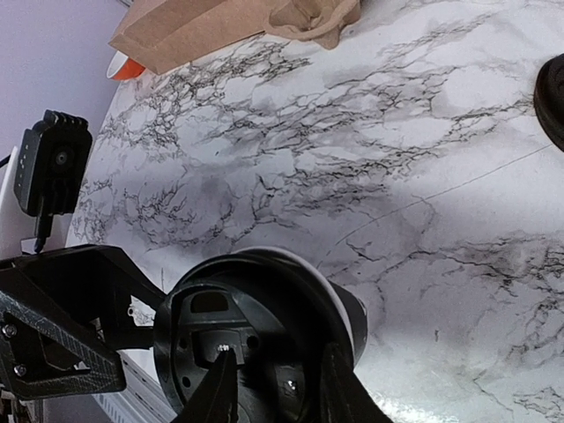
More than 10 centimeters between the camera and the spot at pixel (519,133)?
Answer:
yep
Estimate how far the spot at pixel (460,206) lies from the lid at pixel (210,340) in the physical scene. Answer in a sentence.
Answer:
The direct distance between the lid at pixel (210,340) and the spot at pixel (460,206) works out to 17.7 centimeters.
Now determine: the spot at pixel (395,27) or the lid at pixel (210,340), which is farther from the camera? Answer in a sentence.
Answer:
Ranking the spot at pixel (395,27) and the lid at pixel (210,340) by depth, the farther comes out as the spot at pixel (395,27).
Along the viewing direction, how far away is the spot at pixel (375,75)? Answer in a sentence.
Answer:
The camera is separated from the spot at pixel (375,75) by 24.8 centimeters.
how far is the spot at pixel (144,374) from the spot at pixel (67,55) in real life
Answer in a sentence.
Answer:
A straight line from the spot at pixel (67,55) to the spot at pixel (144,374) would be 70.7 centimeters long.
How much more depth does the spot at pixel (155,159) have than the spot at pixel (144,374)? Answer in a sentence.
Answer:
Seen from the camera, the spot at pixel (155,159) lies further off than the spot at pixel (144,374) by about 9.9 centimeters.
